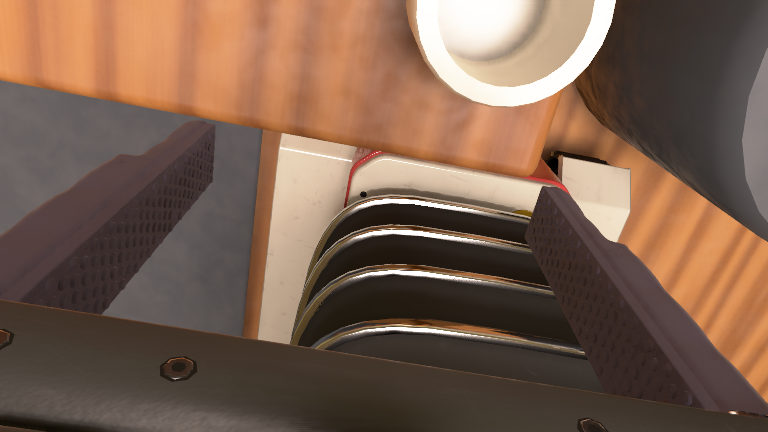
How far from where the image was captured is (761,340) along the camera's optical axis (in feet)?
3.366

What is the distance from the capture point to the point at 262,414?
66 mm

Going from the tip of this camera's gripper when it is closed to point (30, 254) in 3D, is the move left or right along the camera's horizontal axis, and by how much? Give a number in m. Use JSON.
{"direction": "left", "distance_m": 0.067}

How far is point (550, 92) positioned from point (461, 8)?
99 mm

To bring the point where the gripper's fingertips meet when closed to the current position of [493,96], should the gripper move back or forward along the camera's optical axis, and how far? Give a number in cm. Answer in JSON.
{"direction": "forward", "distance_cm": 6.2}

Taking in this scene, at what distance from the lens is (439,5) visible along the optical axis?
0.330 m

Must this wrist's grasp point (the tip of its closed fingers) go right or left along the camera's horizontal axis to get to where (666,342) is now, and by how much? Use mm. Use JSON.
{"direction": "right", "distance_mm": 68}

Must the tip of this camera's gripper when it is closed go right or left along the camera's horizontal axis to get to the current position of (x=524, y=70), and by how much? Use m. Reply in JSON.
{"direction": "right", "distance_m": 0.082}

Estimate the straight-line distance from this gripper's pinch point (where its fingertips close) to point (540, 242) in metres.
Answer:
0.067

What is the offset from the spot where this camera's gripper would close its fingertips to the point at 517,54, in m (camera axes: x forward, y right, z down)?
(0.122, 0.087, -0.089)

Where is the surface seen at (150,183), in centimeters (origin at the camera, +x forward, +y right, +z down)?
(14.3, -6.4, -0.9)

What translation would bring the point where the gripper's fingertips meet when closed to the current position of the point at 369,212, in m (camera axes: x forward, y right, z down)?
(0.408, -0.015, 0.009)

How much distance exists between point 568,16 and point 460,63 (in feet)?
0.206

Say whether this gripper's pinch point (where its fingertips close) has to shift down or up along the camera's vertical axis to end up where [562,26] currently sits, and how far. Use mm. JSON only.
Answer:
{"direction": "up", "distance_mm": 93}

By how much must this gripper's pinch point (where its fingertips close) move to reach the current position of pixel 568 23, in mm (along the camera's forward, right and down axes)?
(75, 103, -92)

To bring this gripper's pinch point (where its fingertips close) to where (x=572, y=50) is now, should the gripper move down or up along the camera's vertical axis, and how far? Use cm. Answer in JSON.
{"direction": "up", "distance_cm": 7.1}

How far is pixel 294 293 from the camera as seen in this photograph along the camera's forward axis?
0.799 m

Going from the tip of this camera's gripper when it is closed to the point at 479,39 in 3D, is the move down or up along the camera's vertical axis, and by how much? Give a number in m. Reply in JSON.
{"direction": "up", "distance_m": 0.102}

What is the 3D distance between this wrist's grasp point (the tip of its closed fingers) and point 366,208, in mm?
412

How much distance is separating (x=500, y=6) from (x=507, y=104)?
96 mm
